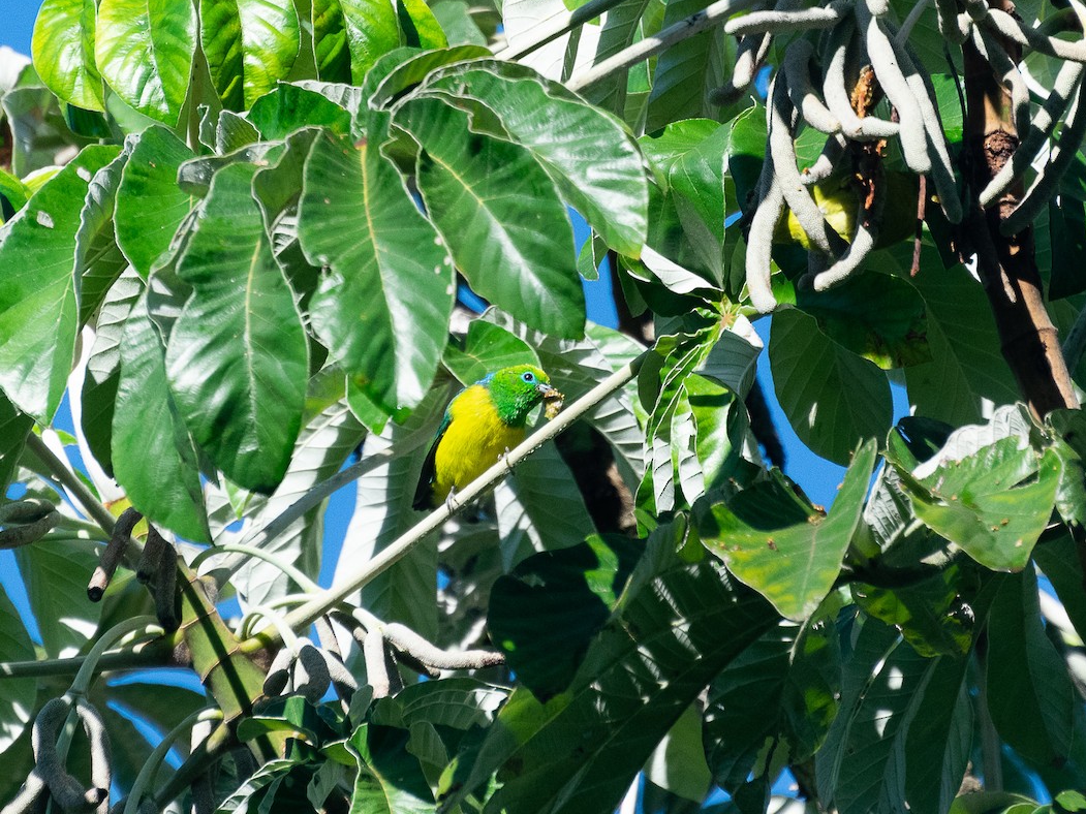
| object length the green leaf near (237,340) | 0.2 metres |
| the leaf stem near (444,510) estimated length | 0.4 metres |
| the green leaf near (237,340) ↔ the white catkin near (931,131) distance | 0.5 metres |
